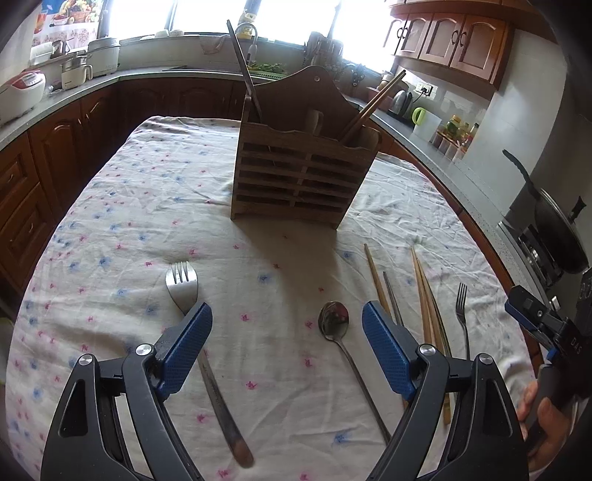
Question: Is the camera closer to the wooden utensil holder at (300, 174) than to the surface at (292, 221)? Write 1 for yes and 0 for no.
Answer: 1

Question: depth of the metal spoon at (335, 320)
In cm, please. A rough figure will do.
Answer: Approximately 19 centimeters

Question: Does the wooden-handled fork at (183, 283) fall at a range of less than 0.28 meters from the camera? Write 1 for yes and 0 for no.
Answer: 1

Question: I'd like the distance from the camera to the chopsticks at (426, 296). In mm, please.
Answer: Approximately 252 millimeters

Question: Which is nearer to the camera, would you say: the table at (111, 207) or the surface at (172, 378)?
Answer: The surface at (172, 378)

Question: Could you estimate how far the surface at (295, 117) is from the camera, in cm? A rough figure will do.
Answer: Approximately 23 centimeters

